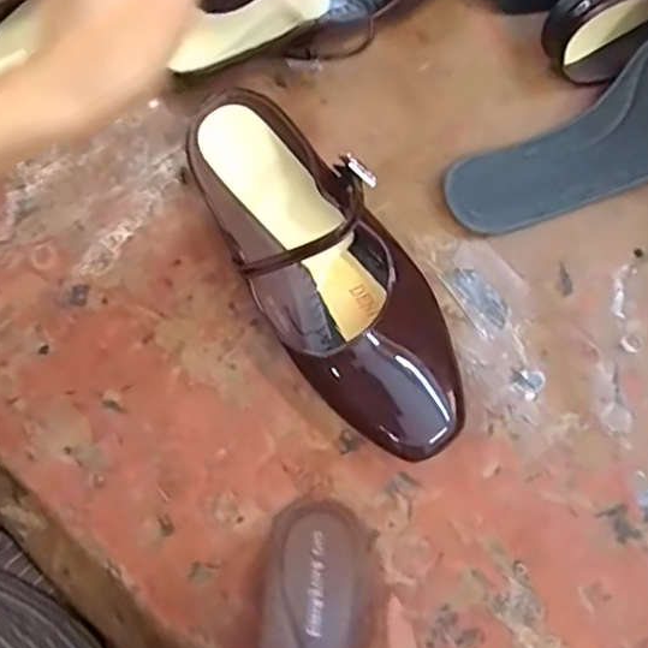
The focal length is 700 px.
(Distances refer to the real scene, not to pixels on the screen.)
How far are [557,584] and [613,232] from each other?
209 mm

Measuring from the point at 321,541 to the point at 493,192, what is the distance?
22.7 cm

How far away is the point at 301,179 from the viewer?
43.2cm

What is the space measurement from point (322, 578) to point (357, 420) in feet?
0.28

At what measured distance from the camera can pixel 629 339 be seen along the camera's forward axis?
16.17 inches

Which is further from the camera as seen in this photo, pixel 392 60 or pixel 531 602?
pixel 392 60

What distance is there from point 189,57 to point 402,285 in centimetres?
19.2

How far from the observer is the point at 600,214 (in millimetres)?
421

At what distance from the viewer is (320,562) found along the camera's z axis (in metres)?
0.38

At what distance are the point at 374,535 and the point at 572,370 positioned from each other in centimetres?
15.0

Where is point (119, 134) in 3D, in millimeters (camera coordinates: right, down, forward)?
(-131, -123, 447)

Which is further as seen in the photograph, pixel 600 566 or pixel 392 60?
pixel 392 60

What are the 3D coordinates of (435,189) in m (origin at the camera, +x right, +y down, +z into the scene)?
(0.069, -0.083, 0.422)

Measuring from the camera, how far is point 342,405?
383mm

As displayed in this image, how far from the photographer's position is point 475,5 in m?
0.44

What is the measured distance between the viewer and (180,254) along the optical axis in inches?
17.00

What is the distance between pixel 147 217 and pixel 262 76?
4.56 inches

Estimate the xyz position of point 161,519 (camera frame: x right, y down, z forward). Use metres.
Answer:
(-0.091, 0.109, 0.406)

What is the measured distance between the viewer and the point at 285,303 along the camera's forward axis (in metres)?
0.41

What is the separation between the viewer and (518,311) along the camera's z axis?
0.42 meters

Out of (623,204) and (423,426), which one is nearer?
(423,426)
